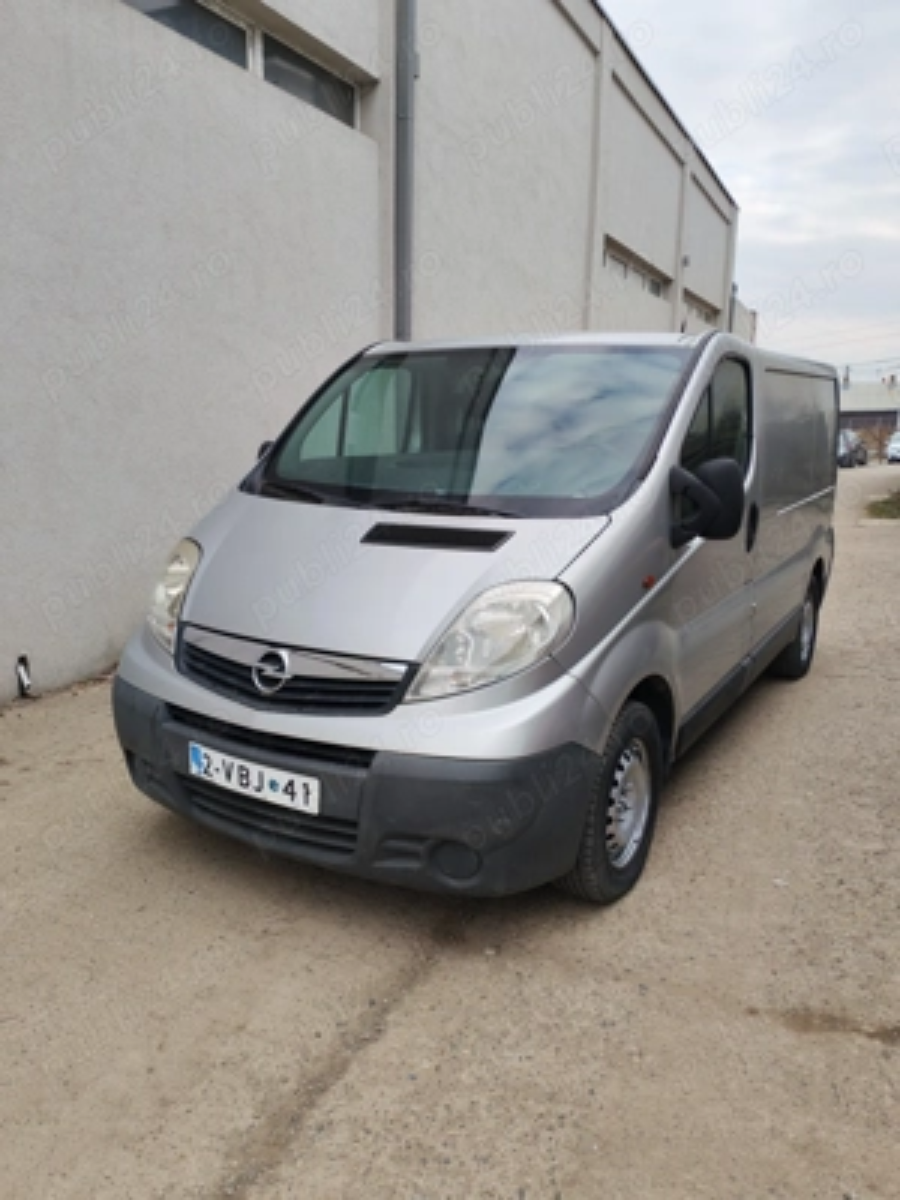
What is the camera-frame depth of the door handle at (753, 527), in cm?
401.4
